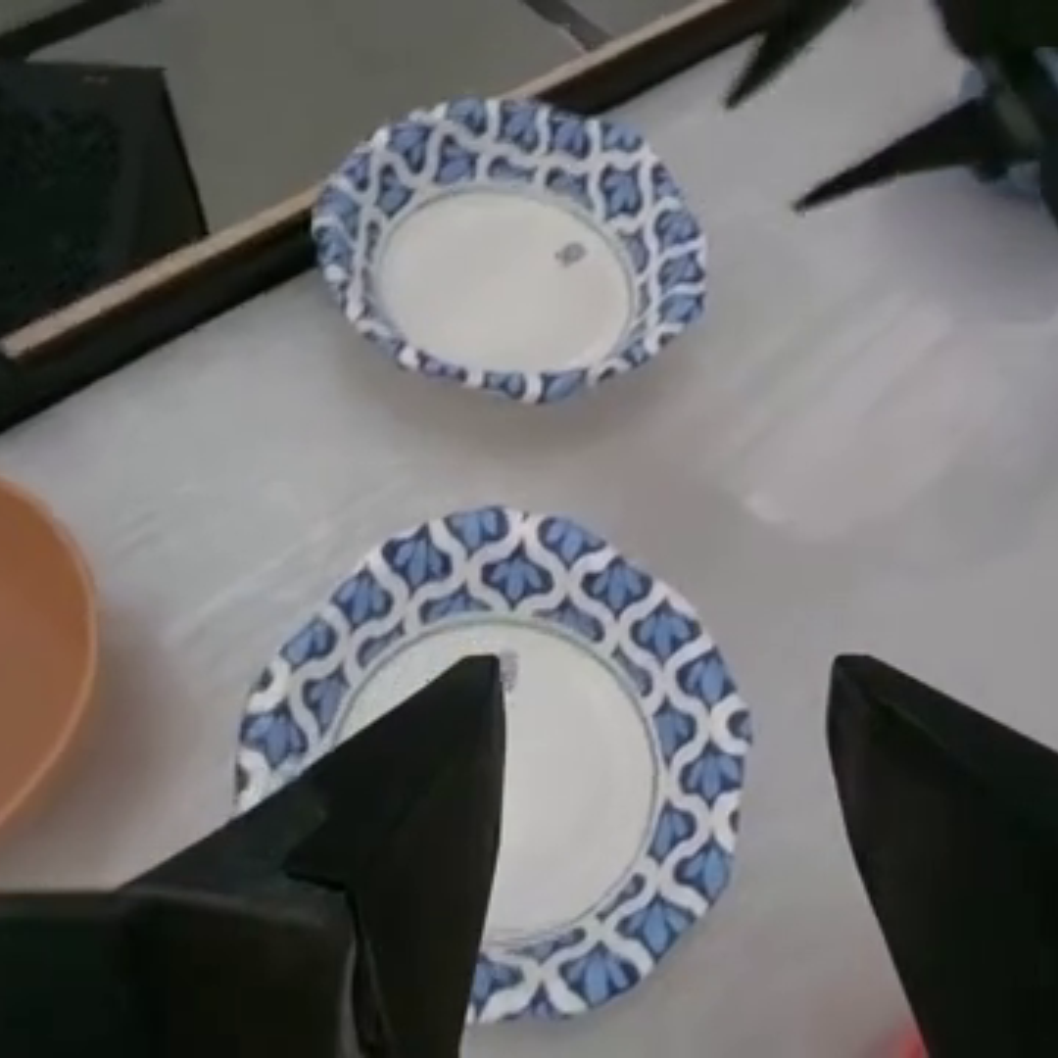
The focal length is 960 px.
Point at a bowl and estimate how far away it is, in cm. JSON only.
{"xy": [501, 221], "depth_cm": 52.0}
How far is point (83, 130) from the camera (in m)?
0.90
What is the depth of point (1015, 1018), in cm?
6.9
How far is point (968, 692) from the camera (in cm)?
43.8
